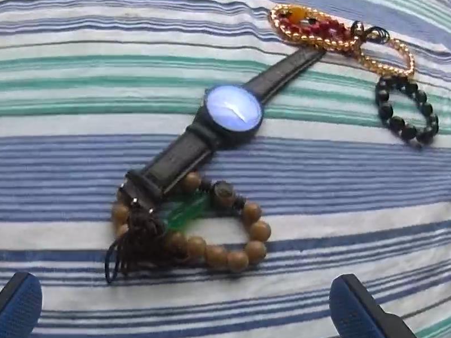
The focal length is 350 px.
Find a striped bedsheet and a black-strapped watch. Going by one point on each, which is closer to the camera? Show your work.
Striped bedsheet: at (18, 165), depth ≈ 17.7 cm
Black-strapped watch: at (233, 109), depth ≈ 21.0 cm
Comparison: 17.7 < 21.0
Closer: striped bedsheet
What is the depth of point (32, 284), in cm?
10.2
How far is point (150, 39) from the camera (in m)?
0.235
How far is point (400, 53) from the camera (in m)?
0.296
